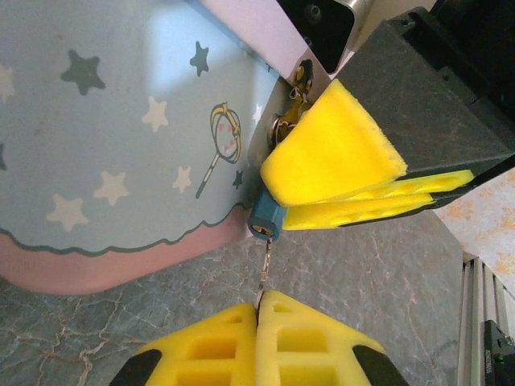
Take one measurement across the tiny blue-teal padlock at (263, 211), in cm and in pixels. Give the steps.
Physical size ≈ 1.1 cm
Edges: (253, 208), (283, 219)
Apparent size = √((283 - 253)² + (219 - 208)²) = 32 px
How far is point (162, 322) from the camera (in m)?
0.184
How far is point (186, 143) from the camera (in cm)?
7.5
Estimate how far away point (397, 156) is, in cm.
8.8
